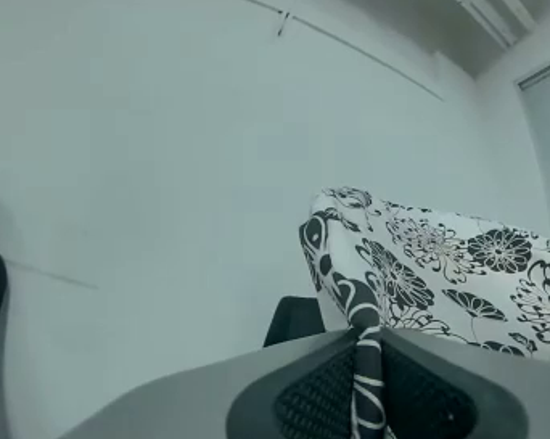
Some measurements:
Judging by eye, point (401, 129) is 78.3 cm from the camera.
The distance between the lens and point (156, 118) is 60.4 cm.
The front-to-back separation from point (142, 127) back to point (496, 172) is 27.8 cm.
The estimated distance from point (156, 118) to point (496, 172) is 142.0 cm.
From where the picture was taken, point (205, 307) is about 51.5 cm away.
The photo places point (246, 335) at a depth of 51.1 cm.
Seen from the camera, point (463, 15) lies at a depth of 97.8 cm.
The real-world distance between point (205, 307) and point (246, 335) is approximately 10.3 cm.
